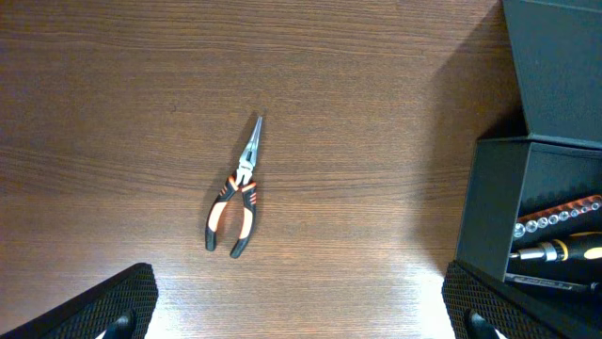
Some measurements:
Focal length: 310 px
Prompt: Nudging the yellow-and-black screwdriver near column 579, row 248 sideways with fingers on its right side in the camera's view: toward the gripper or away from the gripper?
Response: toward the gripper

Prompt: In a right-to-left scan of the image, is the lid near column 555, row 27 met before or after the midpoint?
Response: before

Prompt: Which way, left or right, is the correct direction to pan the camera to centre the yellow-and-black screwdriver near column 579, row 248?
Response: right

